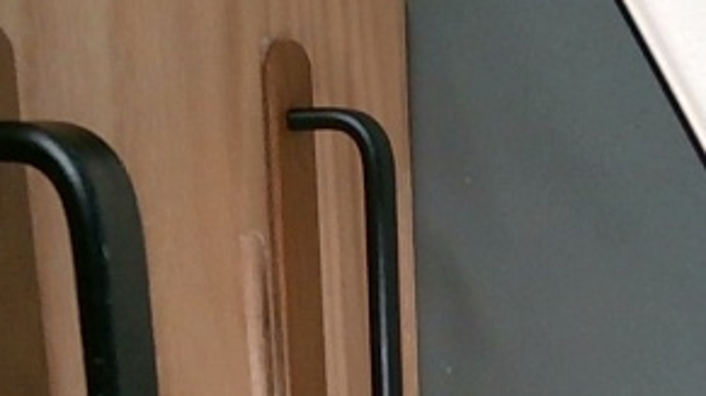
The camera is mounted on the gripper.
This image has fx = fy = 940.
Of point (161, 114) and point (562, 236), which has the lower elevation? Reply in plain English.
It's point (562, 236).
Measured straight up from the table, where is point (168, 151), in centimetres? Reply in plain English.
It's 20.5 cm up.
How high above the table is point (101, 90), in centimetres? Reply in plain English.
It's 22.9 cm up.
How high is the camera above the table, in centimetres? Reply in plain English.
The camera is at 40.7 cm.
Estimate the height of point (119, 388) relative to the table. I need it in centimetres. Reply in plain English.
Its height is 28.2 cm.
